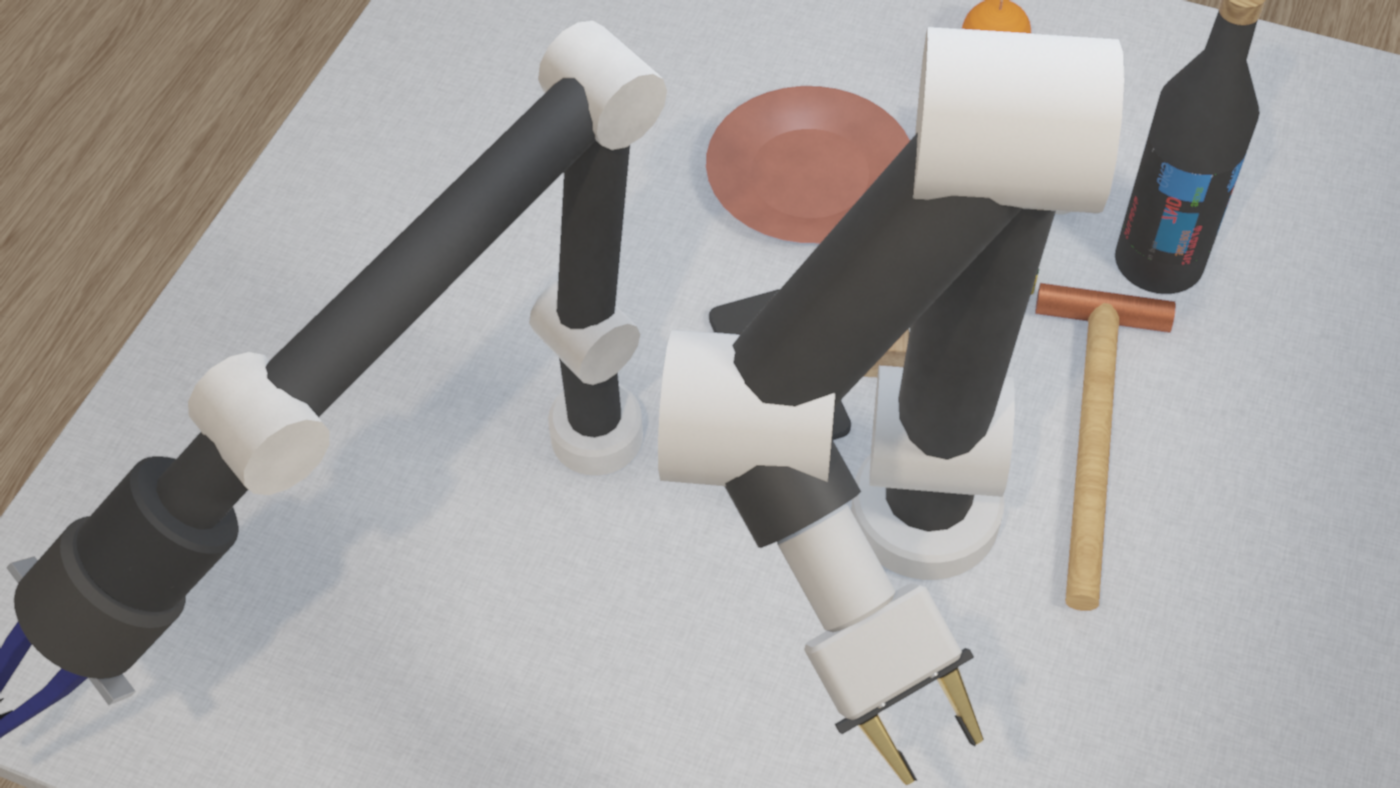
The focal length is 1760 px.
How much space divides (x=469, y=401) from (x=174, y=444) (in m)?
0.236

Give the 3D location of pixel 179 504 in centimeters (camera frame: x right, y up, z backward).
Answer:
(-29.6, -6.3, -99.8)

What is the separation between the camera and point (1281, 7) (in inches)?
104.39

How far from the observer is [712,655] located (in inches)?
50.74

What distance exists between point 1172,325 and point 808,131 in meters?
0.368

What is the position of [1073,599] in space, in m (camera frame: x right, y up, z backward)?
(0.275, -0.151, -1.292)

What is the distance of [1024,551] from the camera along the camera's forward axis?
1.334 metres

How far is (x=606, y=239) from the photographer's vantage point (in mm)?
1178

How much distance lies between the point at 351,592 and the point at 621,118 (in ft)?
1.485

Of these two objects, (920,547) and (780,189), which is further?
(780,189)

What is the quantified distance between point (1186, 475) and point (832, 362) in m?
0.541

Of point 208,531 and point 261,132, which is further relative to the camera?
point 261,132

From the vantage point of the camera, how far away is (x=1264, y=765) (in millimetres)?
1235

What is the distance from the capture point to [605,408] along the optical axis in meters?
1.328

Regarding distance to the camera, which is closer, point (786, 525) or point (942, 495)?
point (786, 525)

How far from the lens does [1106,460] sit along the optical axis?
4.441 feet

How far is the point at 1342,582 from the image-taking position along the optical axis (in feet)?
4.314
